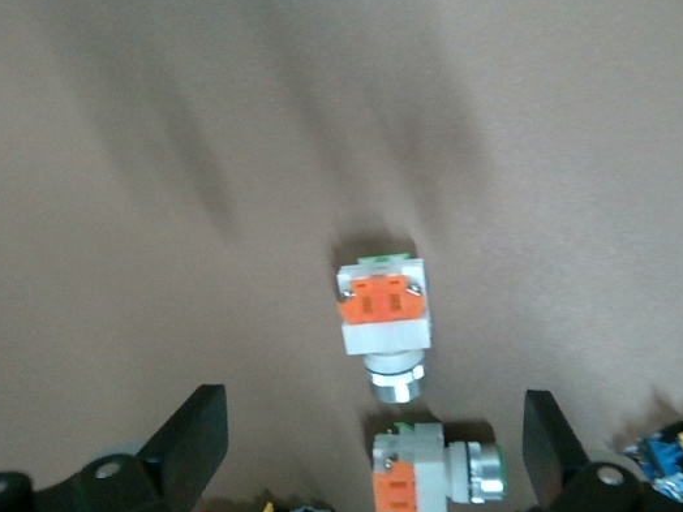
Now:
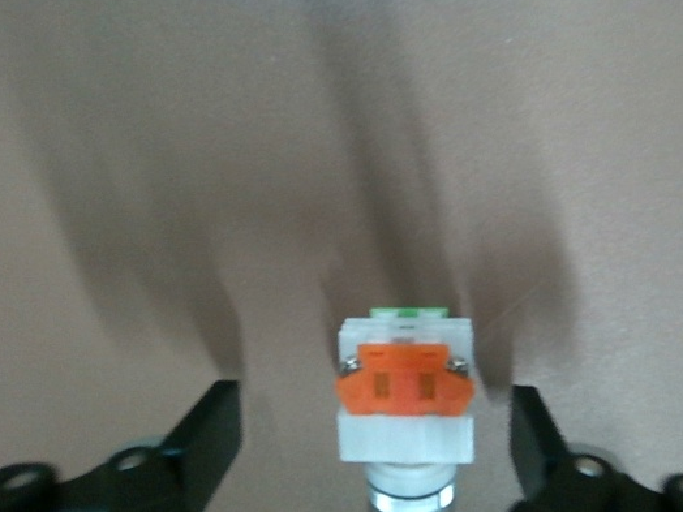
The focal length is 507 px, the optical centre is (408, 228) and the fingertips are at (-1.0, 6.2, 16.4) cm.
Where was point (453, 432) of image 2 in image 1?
[416, 329]
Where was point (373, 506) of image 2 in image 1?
[371, 382]
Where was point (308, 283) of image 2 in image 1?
[311, 238]
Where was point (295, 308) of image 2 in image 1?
[305, 250]
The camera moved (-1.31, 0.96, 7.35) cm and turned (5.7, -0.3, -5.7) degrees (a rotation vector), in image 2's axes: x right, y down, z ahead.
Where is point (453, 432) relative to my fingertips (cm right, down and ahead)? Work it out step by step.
In image 1: (416, 329)
Lens distortion: small
Corrected for the turn = (416, 329) rotated by (-5.7, 0.3, 5.7) degrees = (406, 383)
Parallax in y = 383 − 432 = -49 px
Pixels from centre = 383 − 228 = 155 px
Depth = (focal length × move down − pixels from centre × move ahead) / parallax = (507 × 0.96 − 155 × 7.35) / (-49) = (486.72 − 1139.25) / (-49) = -652.53 / (-49) = 13.3 cm
Right of the camera = (x − centre x) × depth / focal length = (453 − 408) × 13.3 / 507 = 1.2 cm
Down from the camera = (y − centre y) × depth / focal length = (432 − 228) × 13.3 / 507 = 5.4 cm
Offset = (right, down, depth) − fingertips = (1.2, 5.4, 13.3) − (-1.0, 6.2, 16.4) = (2.2, -0.8, -3.1) cm
Would the fingertips close on that exact spot? maybe
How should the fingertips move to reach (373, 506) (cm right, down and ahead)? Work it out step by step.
In image 1: (371, 382)
Lens distortion: small
Corrected for the turn = (371, 382) rotated by (-5.7, 0.3, 5.7) degrees = (354, 434)
Parallax in y = 434 − 506 = -72 px
Pixels from centre = 434 − 228 = 206 px
Depth = (focal length × move down − pixels from centre × move ahead) / parallax = (507 × 0.96 − 206 × 7.35) / (-72) = (486.72 − 1514.1) / (-72) = -1027.38 / (-72) = 14.3 cm
Right of the camera = (x − centre x) × depth / focal length = (373 − 408) × 14.3 / 507 = -1.0 cm
Down from the camera = (y − centre y) × depth / focal length = (506 − 228) × 14.3 / 507 = 7.8 cm
Offset = (right, down, depth) − fingertips = (-1.0, 7.8, 14.3) − (-1.0, 6.2, 16.4) = (0.0, 1.6, -2.1) cm
Would the fingertips close on that exact spot? maybe
